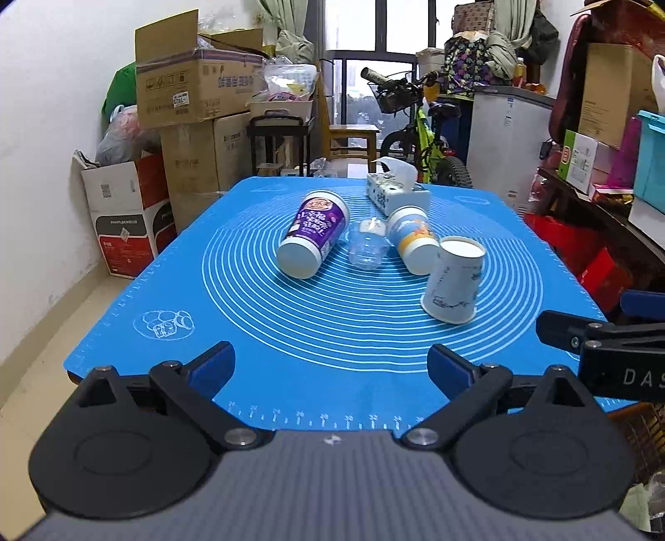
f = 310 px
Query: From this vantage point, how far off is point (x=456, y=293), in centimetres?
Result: 29.7
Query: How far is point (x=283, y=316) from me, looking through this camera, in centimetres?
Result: 32.2
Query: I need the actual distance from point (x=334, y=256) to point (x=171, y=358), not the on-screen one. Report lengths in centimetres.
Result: 25.2
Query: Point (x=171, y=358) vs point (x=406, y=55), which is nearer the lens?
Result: point (x=171, y=358)
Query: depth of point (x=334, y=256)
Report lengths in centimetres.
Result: 43.0
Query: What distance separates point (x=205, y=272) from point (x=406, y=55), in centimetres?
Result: 304.8
